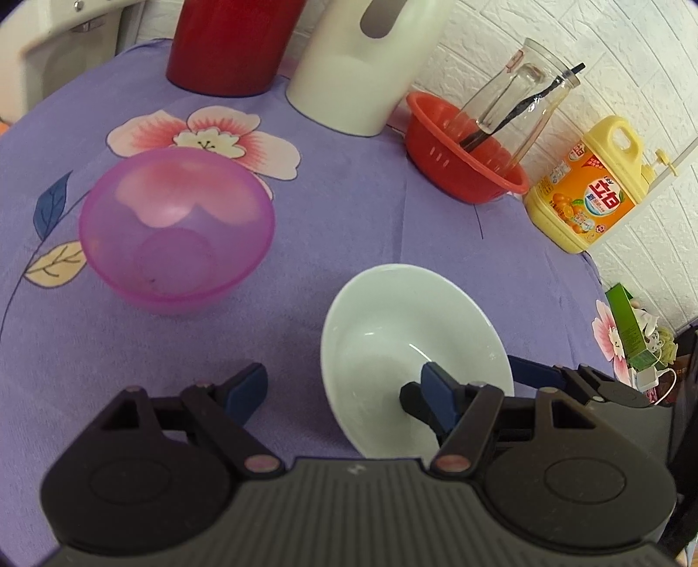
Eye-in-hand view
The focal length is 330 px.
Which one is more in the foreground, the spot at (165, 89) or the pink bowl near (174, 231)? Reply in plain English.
Between the spot at (165, 89) and the pink bowl near (174, 231), the one more in the foreground is the pink bowl near (174, 231).

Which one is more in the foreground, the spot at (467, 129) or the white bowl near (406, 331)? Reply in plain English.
Between the spot at (467, 129) and the white bowl near (406, 331), the one more in the foreground is the white bowl near (406, 331).

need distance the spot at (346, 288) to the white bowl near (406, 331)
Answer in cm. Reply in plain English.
The direct distance between the spot at (346, 288) and the white bowl near (406, 331) works out to 6.0 cm.

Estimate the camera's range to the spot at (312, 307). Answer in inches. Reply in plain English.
The spot at (312, 307) sits 7.6 in from the camera.

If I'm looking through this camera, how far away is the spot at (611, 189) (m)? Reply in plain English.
Looking through the camera, the spot at (611, 189) is about 0.361 m away.

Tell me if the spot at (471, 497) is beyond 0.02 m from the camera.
Yes.

